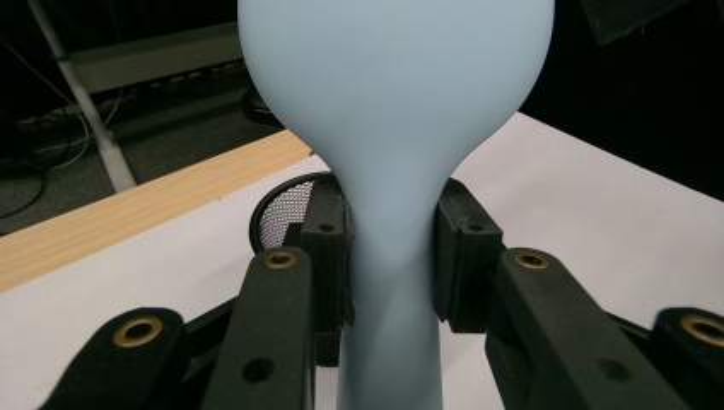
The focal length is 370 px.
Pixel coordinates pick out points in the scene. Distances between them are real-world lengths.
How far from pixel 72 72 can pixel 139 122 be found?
1.423 feet

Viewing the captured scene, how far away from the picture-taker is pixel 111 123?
164.5 centimetres

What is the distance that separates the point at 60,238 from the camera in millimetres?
351

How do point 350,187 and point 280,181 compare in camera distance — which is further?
point 280,181

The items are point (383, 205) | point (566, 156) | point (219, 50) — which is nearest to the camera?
point (383, 205)

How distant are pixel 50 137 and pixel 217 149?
71.9 cm

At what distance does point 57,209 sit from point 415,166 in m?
1.56

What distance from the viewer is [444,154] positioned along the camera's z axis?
0.296 feet

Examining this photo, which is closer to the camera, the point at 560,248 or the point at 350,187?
the point at 350,187

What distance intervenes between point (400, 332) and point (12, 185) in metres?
1.77

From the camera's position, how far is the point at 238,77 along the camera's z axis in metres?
2.02

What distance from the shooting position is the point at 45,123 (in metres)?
1.59

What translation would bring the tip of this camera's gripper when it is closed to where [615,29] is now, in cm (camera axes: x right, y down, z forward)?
(10.7, -8.3, 5.7)

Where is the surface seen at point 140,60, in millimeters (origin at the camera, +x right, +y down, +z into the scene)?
(-825, -540, 1372)

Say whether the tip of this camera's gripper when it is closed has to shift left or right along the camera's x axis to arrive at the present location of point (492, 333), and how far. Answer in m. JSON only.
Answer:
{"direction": "right", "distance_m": 0.018}

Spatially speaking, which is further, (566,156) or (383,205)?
(566,156)

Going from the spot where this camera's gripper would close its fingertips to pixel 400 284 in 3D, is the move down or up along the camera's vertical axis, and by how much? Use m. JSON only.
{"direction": "down", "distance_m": 0.018}

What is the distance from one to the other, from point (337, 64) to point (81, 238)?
1.257ft

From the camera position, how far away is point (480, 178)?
40.3 centimetres

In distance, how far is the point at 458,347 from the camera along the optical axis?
261 mm

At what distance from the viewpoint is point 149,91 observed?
1875mm

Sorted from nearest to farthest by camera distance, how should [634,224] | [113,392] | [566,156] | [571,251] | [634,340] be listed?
[113,392] < [634,340] < [571,251] < [634,224] < [566,156]

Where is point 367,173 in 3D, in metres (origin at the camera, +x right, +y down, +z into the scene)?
(0.001, -0.008, 0.091)

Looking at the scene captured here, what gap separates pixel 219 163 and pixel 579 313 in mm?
440

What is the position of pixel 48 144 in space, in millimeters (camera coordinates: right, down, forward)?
(-1295, -252, 1518)

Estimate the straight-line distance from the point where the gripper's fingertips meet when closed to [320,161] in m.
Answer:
0.31

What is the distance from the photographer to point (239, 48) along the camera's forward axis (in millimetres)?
1579
